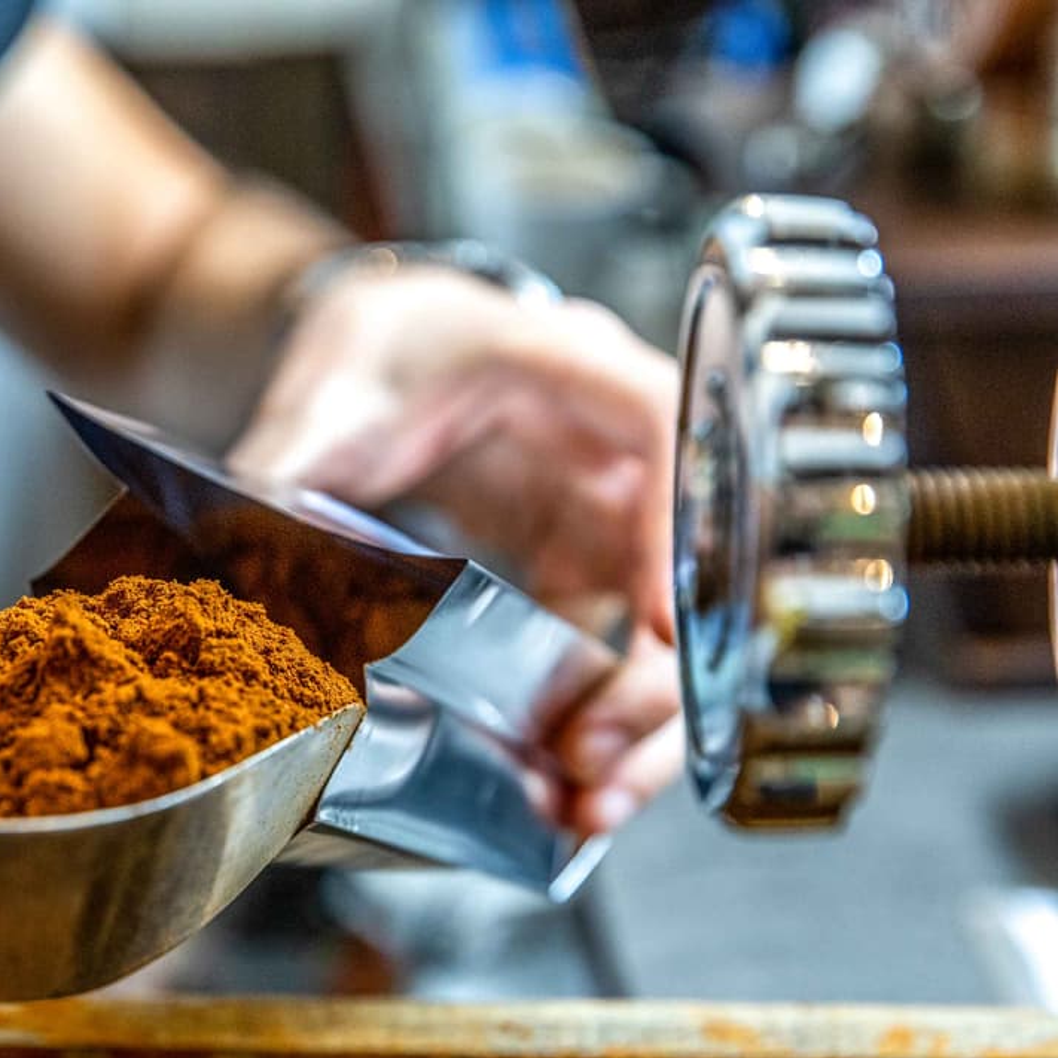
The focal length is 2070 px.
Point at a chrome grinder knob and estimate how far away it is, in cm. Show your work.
Location: (790, 509)
Endpoints: (780, 823), (795, 197)
Size in pixels = √((795 − 780)² + (823 − 197)²) = 626 px
Actual size ≈ 11.5 cm
Distance from the camera = focal length × actual size ÷ size in pixels = 2070 × 11.5 ÷ 626 = 38.0 cm
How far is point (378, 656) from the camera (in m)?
0.40
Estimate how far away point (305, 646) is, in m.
0.38
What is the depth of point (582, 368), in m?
0.55
